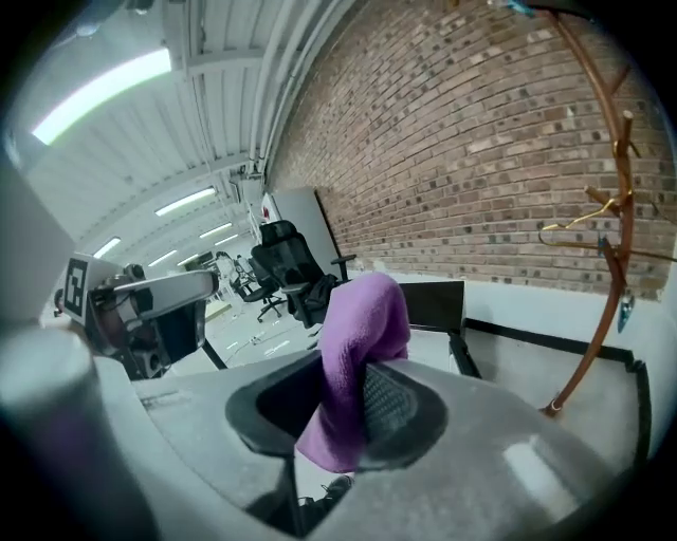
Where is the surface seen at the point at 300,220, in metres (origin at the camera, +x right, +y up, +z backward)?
(-0.431, 0.571, -1.683)

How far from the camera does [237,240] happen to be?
3983 millimetres

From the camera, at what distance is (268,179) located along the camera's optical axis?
306.2 cm

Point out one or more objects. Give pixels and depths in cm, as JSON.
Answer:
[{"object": "purple cloth", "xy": [365, 317], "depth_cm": 9.4}]

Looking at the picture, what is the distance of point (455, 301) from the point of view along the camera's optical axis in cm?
56.2

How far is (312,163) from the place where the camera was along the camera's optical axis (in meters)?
1.597

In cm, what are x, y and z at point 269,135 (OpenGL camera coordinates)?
(-96.4, 185.8, -168.0)

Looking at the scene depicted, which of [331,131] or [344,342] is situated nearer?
[344,342]

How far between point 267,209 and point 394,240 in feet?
4.601

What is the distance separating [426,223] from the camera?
945 mm

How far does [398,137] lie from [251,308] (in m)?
3.578

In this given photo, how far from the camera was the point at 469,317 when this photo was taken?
2.970ft

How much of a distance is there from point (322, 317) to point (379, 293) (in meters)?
0.925

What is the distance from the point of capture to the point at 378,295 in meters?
0.100

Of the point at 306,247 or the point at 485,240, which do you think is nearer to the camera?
the point at 485,240

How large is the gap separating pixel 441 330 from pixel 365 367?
0.535 m

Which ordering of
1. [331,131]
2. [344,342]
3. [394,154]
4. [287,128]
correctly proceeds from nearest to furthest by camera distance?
[344,342] → [394,154] → [331,131] → [287,128]

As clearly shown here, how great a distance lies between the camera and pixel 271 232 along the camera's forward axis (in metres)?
1.192
